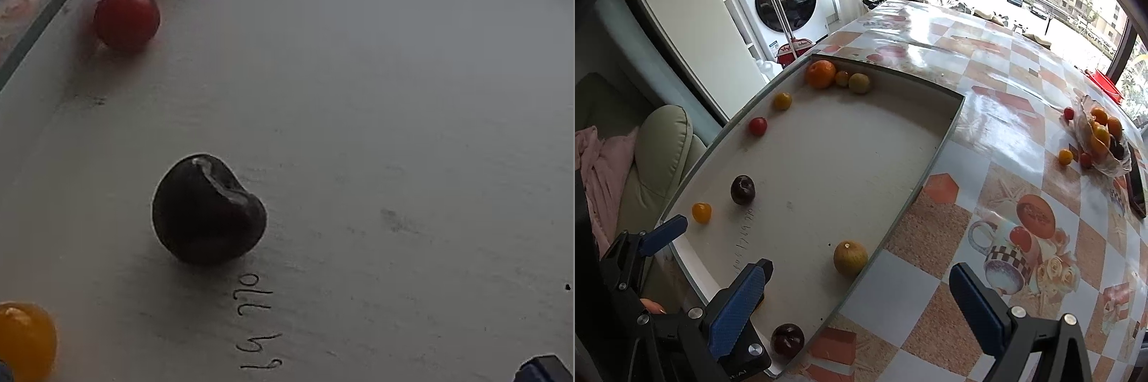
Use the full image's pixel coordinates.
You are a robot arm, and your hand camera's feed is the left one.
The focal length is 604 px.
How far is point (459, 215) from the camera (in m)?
0.164
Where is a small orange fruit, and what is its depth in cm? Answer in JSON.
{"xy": [13, 343], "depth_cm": 13.1}
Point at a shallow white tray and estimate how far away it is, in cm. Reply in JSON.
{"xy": [453, 65], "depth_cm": 19.6}
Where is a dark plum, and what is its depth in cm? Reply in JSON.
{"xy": [208, 210], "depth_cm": 14.4}
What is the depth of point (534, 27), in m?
0.206
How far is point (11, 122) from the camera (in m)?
0.171
